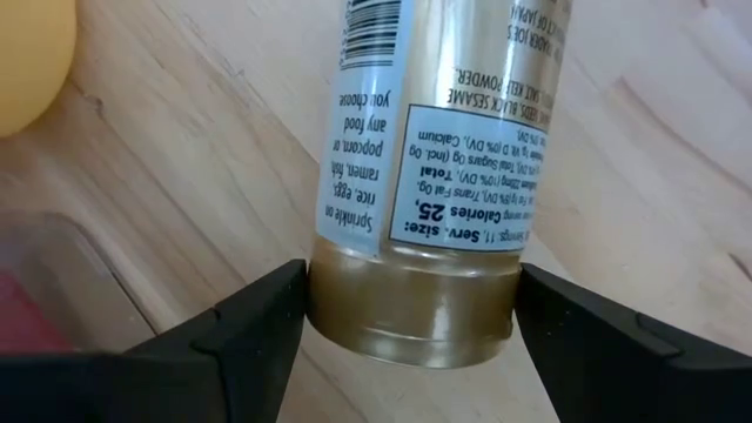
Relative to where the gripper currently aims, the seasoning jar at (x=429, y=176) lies zero centimetres to the right and three centimetres up.
